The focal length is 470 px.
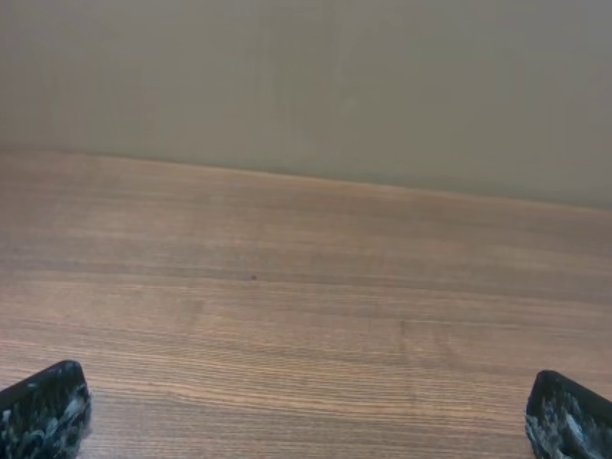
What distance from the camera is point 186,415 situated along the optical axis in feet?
0.945

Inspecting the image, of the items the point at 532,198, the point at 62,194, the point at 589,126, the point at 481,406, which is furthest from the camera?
the point at 532,198

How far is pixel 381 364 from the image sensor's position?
342 millimetres

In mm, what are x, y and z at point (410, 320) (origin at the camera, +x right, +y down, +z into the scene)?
(88, 76, 390)

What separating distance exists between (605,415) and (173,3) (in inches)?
23.05

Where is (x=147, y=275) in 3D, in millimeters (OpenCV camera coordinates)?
(-139, 40, 408)

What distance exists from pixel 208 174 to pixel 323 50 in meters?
0.212

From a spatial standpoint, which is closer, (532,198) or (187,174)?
(187,174)

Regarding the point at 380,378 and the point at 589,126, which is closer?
the point at 380,378

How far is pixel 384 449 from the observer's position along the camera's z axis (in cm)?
28.1

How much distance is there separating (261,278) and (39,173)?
0.335 metres

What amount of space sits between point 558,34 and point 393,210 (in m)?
0.289

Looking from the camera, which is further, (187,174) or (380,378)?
(187,174)

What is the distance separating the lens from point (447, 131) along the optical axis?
60.7cm

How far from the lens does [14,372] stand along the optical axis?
0.304 m

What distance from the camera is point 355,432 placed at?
28.9cm

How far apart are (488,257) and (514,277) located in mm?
37

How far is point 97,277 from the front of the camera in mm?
399

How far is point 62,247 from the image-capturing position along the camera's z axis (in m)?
0.432

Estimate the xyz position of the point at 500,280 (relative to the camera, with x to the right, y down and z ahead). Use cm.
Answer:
(19.4, 5.0, 45.7)

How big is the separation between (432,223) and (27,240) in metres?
0.429

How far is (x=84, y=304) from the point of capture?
367 mm

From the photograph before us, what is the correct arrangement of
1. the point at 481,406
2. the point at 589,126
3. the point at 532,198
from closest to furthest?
the point at 481,406
the point at 589,126
the point at 532,198
